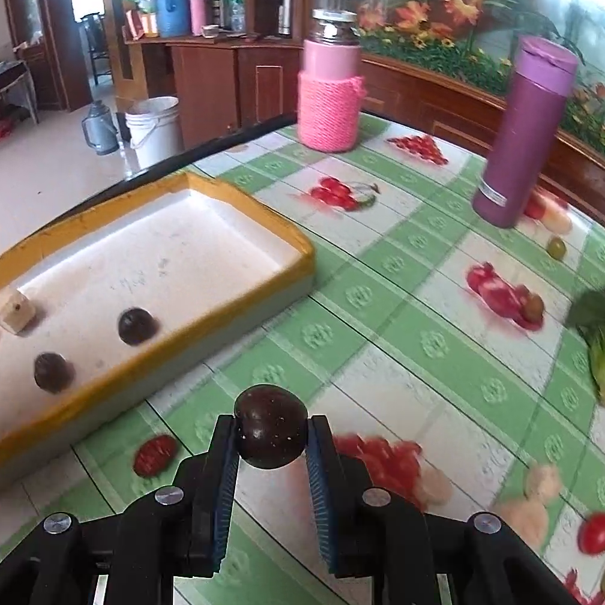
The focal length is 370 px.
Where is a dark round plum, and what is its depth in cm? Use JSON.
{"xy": [271, 433], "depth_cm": 11.1}
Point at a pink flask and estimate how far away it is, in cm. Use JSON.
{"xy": [329, 93], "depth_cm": 35.7}
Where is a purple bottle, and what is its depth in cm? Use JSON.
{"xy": [520, 141], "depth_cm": 26.7}
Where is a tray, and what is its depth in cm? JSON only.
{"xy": [301, 255], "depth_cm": 24.0}
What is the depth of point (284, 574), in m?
0.166
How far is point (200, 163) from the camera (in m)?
0.404
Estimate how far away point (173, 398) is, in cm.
22.9
